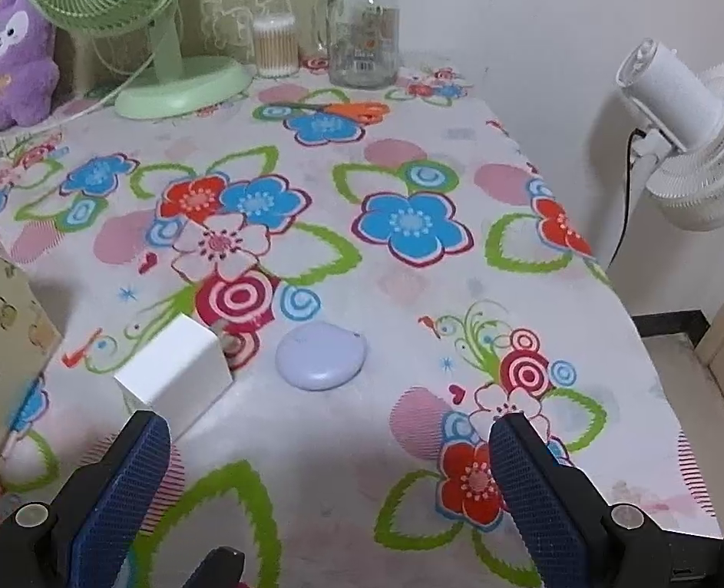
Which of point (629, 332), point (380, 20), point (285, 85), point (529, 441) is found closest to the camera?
point (529, 441)

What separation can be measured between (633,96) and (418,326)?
52.4 cm

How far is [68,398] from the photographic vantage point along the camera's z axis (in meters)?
0.212

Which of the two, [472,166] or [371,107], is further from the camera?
[371,107]

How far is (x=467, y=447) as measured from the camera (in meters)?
0.203

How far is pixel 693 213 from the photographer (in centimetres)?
52.5

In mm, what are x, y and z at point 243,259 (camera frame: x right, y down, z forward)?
(-74, -22, 290)

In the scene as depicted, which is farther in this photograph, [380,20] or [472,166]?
[380,20]

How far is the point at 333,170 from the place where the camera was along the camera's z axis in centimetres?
37.1

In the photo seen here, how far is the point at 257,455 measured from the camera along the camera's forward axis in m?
0.199

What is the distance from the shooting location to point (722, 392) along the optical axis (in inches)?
40.29

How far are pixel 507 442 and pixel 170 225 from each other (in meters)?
0.285

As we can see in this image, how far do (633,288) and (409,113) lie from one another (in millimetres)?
848

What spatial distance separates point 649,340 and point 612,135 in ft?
2.373

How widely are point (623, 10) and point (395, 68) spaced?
417mm

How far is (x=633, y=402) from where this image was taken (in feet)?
0.715

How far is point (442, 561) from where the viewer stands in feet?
0.545

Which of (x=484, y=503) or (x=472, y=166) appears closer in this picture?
(x=484, y=503)

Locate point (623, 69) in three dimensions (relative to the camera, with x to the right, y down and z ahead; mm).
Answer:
(381, -318, 549)

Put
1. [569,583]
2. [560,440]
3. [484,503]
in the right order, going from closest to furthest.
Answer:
[569,583] → [484,503] → [560,440]

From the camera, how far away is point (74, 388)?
217mm

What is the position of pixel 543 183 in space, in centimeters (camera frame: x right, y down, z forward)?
(15.2, -9.1, 36.8)

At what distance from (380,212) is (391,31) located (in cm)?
27.1
